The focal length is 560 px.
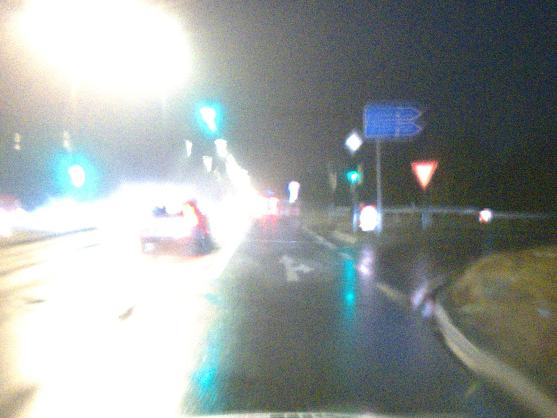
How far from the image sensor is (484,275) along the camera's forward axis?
9.33 metres

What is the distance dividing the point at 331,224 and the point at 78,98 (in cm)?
1301

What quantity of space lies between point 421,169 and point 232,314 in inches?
773

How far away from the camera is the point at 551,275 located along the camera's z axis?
9.77m

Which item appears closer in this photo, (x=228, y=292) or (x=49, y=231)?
(x=228, y=292)

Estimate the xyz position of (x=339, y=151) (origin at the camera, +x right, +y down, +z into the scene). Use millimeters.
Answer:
(2946, -2622, 26832)

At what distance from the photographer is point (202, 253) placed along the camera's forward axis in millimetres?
15041

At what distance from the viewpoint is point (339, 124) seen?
2660 centimetres

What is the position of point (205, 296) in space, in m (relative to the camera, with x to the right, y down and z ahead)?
(-1.09, 1.26, 8.49)

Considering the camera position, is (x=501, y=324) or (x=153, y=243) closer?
(x=501, y=324)

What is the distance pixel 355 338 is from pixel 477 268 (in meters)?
5.76

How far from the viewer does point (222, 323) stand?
271 inches

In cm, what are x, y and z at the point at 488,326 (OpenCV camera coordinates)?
(234, 125, 626)

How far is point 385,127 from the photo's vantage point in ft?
81.7

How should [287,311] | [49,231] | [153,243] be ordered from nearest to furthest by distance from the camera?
[287,311], [153,243], [49,231]

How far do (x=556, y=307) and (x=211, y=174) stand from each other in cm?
514

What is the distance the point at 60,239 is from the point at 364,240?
463 inches

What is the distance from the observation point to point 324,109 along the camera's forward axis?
26.7 metres

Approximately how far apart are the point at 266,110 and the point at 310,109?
81.7 inches

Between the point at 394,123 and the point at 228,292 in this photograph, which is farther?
the point at 394,123

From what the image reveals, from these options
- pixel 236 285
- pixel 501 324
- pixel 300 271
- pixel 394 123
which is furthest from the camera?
pixel 394 123

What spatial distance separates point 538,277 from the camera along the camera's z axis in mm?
9642

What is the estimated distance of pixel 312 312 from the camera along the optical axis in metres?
7.60
